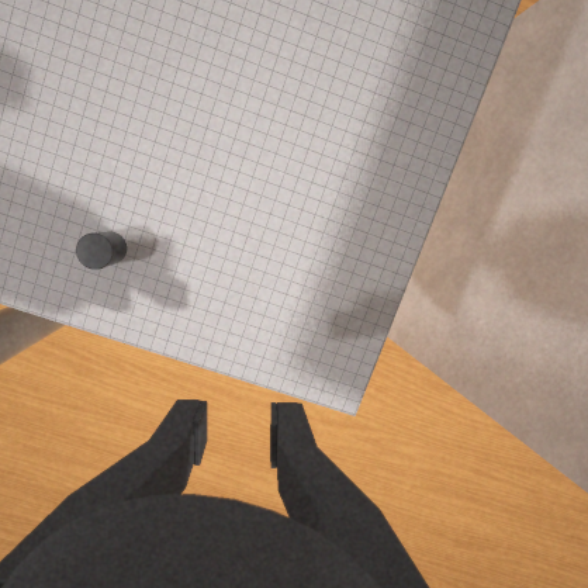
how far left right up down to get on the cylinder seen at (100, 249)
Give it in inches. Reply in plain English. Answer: 3.1 in left and 2.3 in up.
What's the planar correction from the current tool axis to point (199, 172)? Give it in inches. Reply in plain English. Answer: Roughly 1.2 in left and 4.0 in up.
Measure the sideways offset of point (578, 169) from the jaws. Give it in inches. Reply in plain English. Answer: About 12.7 in right, I think.
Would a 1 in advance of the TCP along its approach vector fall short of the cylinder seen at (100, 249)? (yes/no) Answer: Yes.
